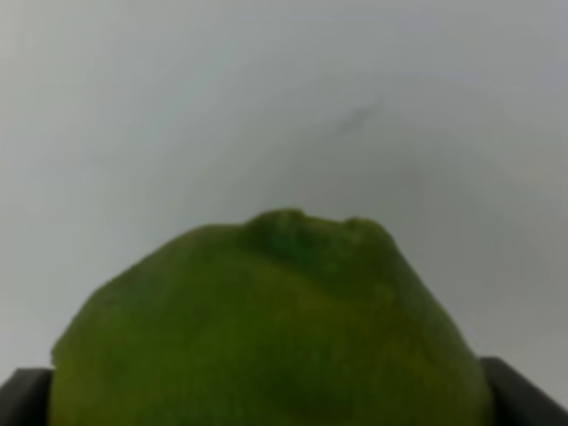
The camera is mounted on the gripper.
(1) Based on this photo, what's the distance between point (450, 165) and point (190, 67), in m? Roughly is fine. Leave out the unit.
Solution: 0.07
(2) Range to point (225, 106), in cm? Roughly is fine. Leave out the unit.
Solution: 18
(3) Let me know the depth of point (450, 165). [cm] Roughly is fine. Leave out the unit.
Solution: 19
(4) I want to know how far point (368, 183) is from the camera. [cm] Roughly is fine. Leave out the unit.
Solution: 19
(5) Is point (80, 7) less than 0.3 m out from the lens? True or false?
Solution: true
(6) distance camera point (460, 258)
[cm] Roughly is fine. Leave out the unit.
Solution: 19
